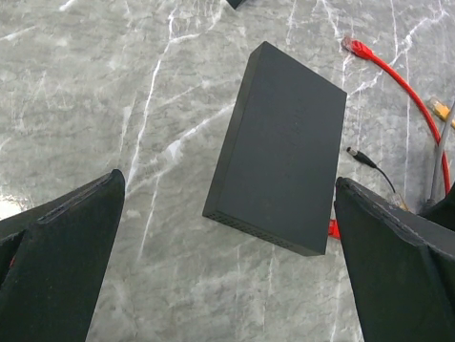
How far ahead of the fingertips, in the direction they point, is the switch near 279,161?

3.7 inches

